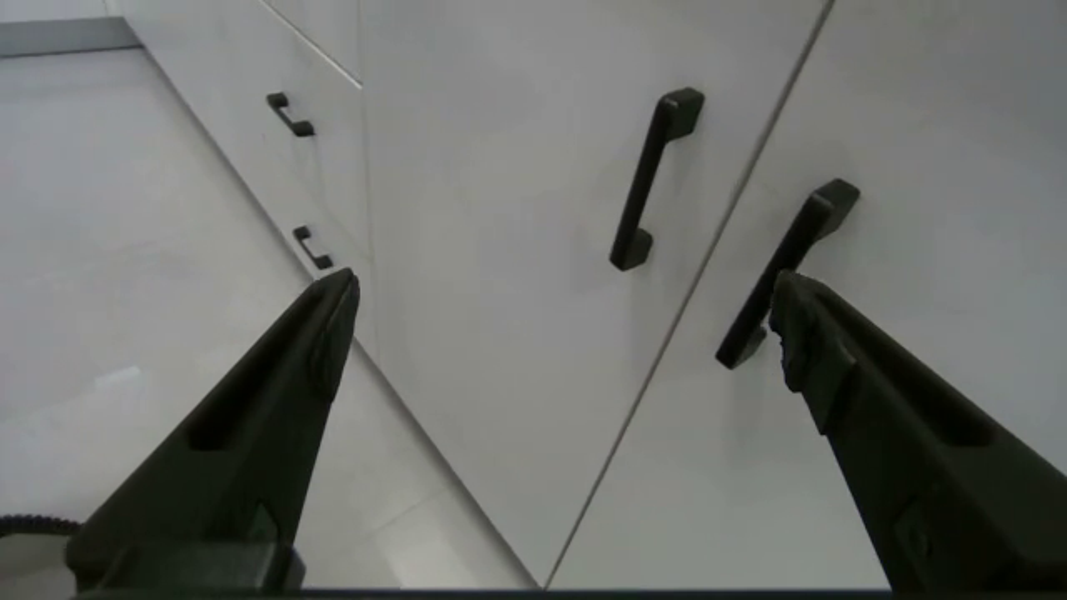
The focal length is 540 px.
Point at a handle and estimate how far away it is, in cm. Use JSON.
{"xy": [827, 205], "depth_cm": 19.4}
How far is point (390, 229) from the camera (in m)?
0.592
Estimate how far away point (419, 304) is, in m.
0.599
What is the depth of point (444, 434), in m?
0.687
